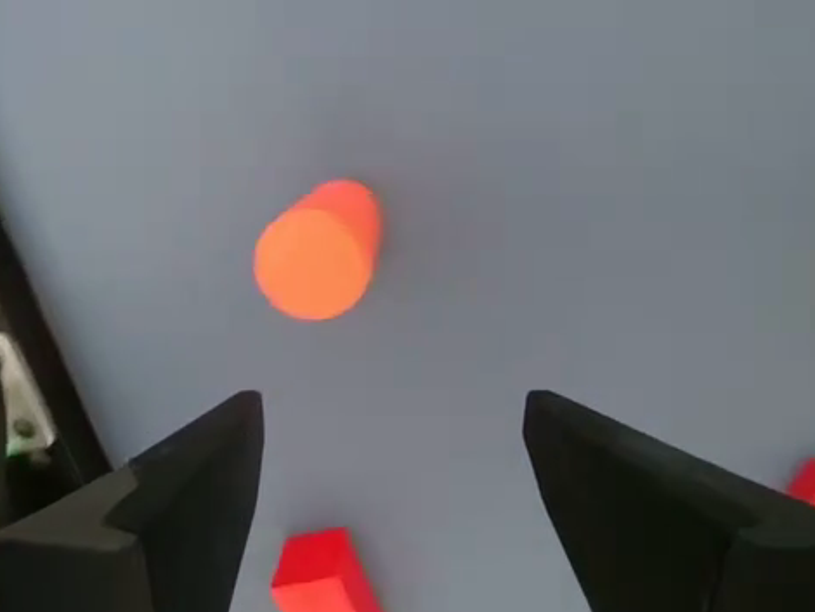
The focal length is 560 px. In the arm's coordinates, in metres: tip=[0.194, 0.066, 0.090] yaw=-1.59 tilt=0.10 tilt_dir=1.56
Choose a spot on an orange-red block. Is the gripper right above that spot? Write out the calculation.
Orange-red block: at (318, 252)
Spot straight below the gripper: (399, 275)
Gap right in the picture ≈ -0.020 m
Gap up in the picture ≈ 0.023 m
Picture right, in the arm's axes = (cos(yaw), sin(yaw)) = (cos(-1.59), sin(-1.59)) = (-0.019, -1.000)
Picture up, in the arm's axes = (-sin(yaw), cos(yaw)) = (1.000, -0.019)
Move = gap right × picture right + gap up × picture up = -0.020 × (-0.019, -1.000) + 0.023 × (1.000, -0.019) = (0.023, 0.020) m
New position = tip + move = (0.194, 0.066) + (0.023, 0.020) = (0.217, 0.086) m
Length of the move = √(0.023² + 0.020²) = 0.030 m
Lined up (within 0.02 m)? 0.030 ≥ 0.02, so no
